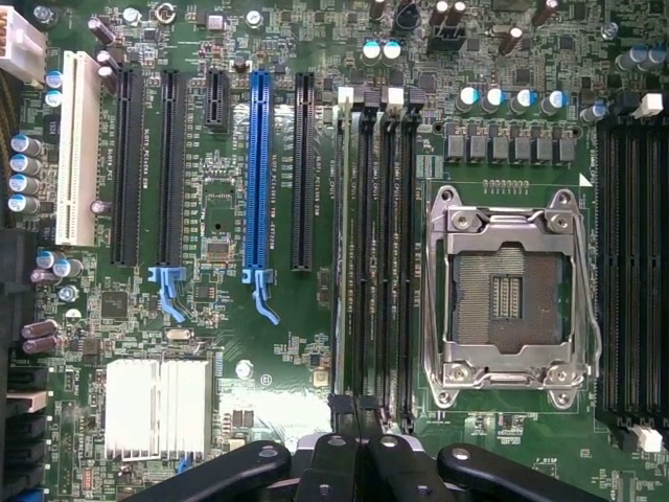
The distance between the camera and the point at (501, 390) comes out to 191 mm.
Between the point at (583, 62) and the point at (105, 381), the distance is 274 mm.
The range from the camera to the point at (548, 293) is 191 mm.
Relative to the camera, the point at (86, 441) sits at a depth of 189 mm.
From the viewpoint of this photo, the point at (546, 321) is 191 mm away.
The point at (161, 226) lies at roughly 189 mm from the camera.
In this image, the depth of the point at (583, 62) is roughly 197 mm.
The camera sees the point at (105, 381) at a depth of 190 mm.
